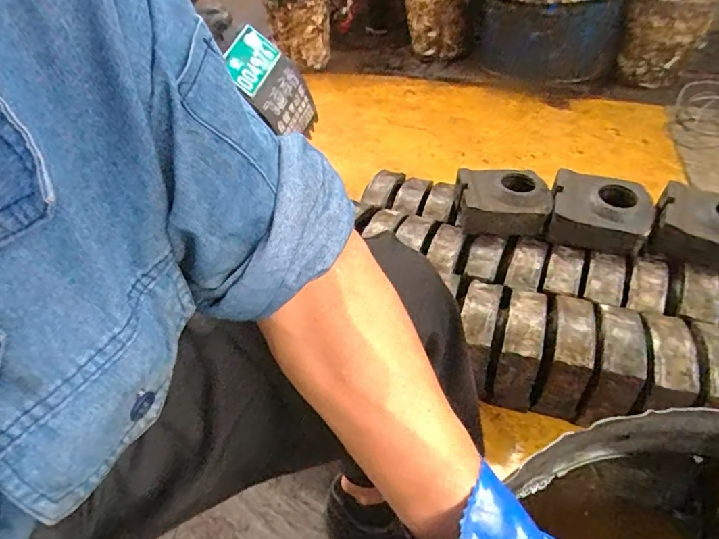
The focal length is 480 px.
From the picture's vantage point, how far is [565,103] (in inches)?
81.07

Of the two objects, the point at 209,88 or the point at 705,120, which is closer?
the point at 209,88

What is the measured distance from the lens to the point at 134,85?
0.215 m

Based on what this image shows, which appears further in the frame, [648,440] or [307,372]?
[648,440]

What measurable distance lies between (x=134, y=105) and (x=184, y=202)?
0.049 metres

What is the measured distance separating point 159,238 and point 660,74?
233.4 centimetres

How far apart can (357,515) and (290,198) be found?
55.0 centimetres

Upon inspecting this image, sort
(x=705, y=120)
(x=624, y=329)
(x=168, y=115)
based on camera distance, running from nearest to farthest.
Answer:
(x=168, y=115) < (x=624, y=329) < (x=705, y=120)

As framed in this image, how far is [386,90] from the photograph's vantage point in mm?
2241

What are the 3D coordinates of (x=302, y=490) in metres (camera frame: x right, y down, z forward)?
(-0.095, 0.367, 0.798)

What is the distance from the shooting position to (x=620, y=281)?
35.81 inches

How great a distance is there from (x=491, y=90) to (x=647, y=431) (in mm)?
1864

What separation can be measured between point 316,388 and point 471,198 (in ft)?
2.533

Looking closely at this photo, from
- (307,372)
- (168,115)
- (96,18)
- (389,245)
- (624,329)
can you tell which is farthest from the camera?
(624,329)

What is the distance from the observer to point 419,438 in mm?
297

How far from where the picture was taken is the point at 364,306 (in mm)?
307

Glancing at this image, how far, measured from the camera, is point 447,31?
2257 mm

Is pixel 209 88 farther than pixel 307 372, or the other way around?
pixel 307 372

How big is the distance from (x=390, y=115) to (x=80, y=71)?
200.8 cm

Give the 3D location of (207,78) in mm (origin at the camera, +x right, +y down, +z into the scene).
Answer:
(-78, -99, 249)

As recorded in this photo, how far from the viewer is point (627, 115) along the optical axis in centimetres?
185.4

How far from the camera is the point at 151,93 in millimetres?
222

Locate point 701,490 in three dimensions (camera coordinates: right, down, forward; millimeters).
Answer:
(339, 219, 477)
